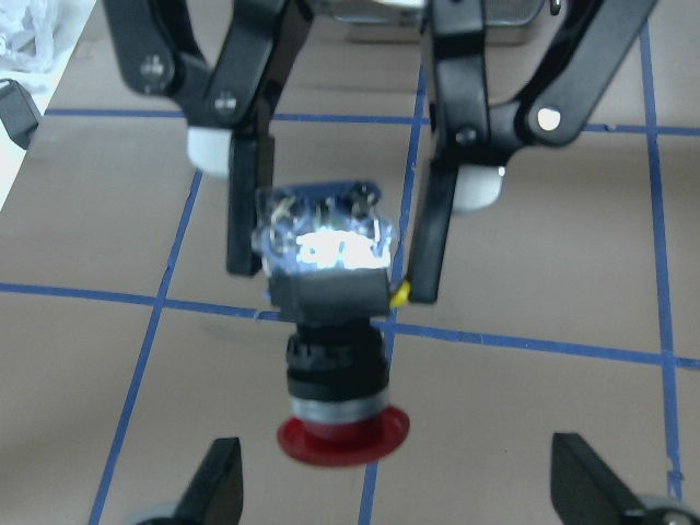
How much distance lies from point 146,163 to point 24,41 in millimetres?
291

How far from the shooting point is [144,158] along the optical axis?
0.58 meters

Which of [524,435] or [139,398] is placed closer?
[524,435]

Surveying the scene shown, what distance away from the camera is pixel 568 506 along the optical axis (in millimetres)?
134

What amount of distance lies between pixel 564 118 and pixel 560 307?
1.149 ft

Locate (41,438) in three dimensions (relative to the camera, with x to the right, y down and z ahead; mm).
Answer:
(-299, 168, 479)

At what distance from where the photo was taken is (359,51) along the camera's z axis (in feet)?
1.95

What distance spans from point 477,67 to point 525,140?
27 mm

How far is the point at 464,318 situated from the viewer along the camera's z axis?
467 millimetres

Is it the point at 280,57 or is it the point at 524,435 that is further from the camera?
the point at 524,435

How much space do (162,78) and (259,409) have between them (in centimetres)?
35.8

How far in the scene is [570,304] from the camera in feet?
1.51

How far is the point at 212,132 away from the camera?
0.18m

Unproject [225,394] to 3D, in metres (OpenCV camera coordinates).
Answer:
(-0.120, 0.124, 0.471)

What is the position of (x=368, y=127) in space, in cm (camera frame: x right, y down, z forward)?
(1.4, -14.7, 55.5)

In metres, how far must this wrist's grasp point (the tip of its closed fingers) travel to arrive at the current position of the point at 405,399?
0.30

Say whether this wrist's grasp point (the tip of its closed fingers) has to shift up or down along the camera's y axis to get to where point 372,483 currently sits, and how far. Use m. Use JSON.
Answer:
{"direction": "down", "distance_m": 0.129}

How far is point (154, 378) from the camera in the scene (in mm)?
485

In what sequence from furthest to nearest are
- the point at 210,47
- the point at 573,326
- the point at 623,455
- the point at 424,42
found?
the point at 210,47 > the point at 573,326 > the point at 623,455 > the point at 424,42

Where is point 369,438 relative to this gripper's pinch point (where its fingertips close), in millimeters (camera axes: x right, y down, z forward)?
(-6, 15, 51)

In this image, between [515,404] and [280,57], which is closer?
[280,57]

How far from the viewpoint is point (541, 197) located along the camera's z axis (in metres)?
0.50

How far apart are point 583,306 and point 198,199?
403mm

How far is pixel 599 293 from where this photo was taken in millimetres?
459

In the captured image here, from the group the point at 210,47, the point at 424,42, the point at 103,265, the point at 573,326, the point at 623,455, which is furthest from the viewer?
the point at 210,47

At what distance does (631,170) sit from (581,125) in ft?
1.36

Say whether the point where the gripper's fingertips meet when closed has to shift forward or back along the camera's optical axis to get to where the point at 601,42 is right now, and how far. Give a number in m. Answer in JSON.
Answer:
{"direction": "back", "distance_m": 0.028}
